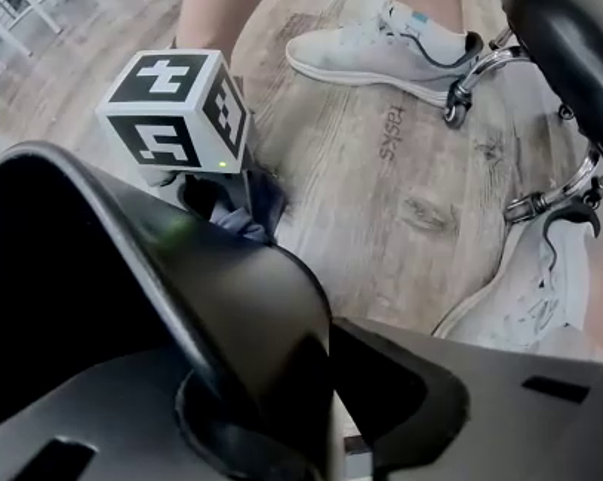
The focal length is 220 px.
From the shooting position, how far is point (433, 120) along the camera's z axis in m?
0.287

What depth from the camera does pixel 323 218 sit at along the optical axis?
286 millimetres

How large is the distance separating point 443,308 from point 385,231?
0.129m

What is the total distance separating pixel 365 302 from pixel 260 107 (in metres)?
0.328

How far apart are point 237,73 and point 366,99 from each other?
23.8 cm

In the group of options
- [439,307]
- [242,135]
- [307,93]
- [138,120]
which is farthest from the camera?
[307,93]

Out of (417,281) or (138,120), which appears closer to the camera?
(138,120)

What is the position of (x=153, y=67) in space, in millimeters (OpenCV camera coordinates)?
(-98, -107, 103)

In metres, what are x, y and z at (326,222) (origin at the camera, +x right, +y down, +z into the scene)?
(0.032, -0.023, 0.285)

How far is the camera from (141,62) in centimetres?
10.3

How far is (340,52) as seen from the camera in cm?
26.5

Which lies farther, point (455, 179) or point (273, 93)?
point (273, 93)

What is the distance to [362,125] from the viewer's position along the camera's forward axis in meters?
0.297

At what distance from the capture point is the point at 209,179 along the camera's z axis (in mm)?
210

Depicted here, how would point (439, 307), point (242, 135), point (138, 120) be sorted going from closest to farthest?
1. point (138, 120)
2. point (242, 135)
3. point (439, 307)

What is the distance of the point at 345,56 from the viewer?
267 mm

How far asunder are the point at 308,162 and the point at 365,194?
90mm

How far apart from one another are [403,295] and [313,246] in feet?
0.429

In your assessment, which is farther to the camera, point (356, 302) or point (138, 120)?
point (356, 302)

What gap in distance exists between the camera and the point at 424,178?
10.99 inches

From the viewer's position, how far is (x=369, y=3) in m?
0.337

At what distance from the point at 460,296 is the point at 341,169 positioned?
0.238 meters

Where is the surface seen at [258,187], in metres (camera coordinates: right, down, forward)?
(-0.054, -0.066, 0.272)
